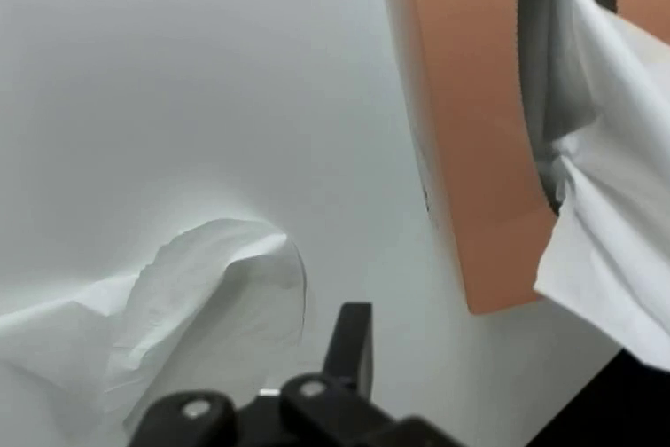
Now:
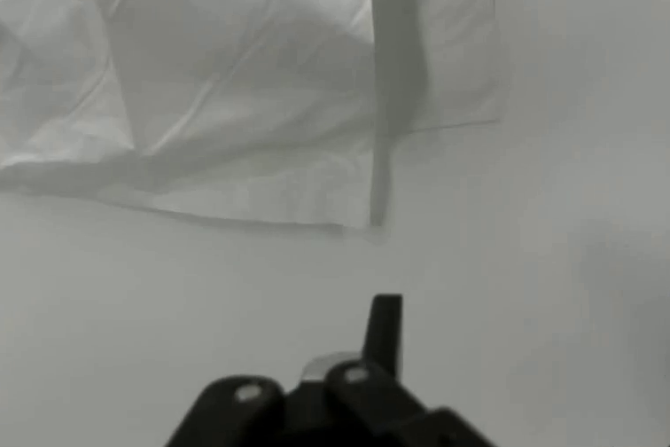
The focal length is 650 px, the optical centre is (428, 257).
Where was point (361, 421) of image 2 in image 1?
on the gripper
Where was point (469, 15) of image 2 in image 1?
[280, 341]
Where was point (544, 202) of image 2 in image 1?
hidden
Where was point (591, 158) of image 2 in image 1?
hidden
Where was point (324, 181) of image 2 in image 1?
hidden
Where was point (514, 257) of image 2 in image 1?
out of view
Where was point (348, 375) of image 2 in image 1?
on the gripper
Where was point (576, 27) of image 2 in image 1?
hidden
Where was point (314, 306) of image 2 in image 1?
out of view
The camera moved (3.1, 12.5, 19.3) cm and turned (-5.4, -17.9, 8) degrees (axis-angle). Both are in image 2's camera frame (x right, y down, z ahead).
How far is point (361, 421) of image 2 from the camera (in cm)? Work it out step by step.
Match in image 1: it moves with the camera, so can't triangulate
Estimated depth ≈ 10.6 cm
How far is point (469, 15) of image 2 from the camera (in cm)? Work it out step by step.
Match in image 1: (280, 341)
Lens distortion: small
Without the rotation = (280, 341) rotated by (5.4, 17.9, -8) degrees = (494, 283)
Shift in y = 283 − 15 = 268 px
Pixels from centre = 283 − 257 = 26 px
Depth = (focal length × move down − pixels from centre × move ahead) ÷ shift = (650 × 12.5 − 26 × 19.3) ÷ 268 = (8125 − 501.8) ÷ 268 = 7623.2 ÷ 268 = 28.4 cm
